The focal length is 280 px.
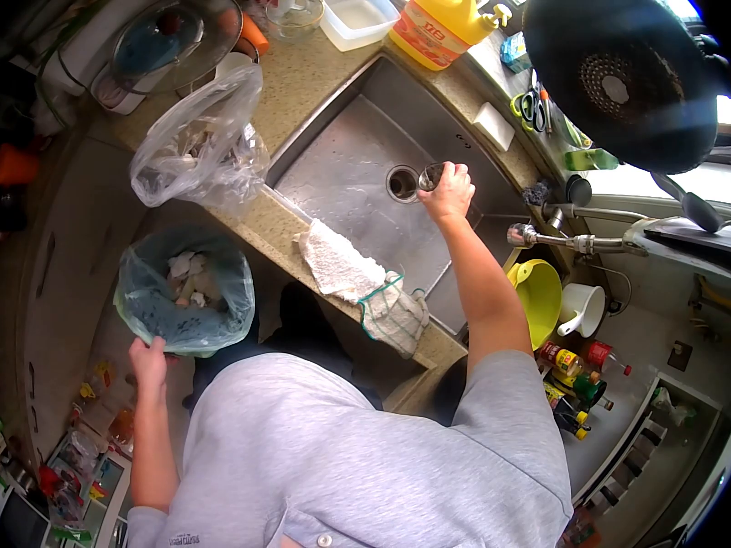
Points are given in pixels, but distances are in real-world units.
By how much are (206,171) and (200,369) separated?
1.237ft

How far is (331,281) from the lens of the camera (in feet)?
1.677

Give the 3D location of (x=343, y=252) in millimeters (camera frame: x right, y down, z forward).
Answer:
(-40, -38, 510)

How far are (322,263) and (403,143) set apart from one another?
0.453 m

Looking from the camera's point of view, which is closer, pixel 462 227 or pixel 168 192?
pixel 168 192

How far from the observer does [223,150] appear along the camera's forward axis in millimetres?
355

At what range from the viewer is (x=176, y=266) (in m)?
0.558

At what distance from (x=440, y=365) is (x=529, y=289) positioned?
31.8 centimetres

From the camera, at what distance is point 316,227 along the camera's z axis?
0.482 m

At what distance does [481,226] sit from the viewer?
1.265 metres

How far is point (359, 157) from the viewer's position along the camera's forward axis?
0.708 meters

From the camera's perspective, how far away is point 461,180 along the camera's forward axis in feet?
1.711

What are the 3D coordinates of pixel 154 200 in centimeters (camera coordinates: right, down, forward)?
(-28.0, -9.8, 28.8)

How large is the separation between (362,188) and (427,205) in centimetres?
24.0

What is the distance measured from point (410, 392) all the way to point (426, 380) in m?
0.047

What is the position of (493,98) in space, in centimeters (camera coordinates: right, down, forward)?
(29.9, -39.7, 49.9)

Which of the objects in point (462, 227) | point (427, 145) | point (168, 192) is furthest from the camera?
point (427, 145)

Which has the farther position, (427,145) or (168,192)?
(427,145)

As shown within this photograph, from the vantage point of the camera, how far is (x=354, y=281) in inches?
20.46

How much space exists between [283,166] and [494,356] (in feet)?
1.983

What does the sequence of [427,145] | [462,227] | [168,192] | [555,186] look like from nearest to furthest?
[168,192] < [462,227] < [555,186] < [427,145]

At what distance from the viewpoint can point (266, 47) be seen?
358 millimetres
